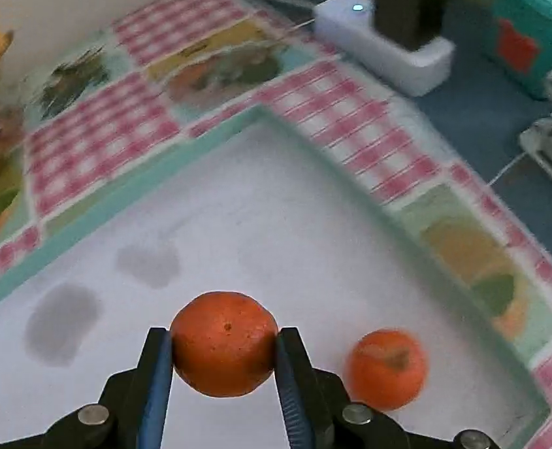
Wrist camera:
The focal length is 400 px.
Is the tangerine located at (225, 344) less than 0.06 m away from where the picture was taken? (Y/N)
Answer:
N.
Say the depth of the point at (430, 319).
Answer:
Maybe 0.190 m.
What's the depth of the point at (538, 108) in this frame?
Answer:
It's about 0.257 m away.
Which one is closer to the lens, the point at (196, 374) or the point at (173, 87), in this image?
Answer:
The closer one is the point at (196, 374).
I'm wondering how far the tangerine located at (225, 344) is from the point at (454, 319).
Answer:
Roughly 0.127 m in a straight line.
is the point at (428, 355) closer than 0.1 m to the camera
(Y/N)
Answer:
N.
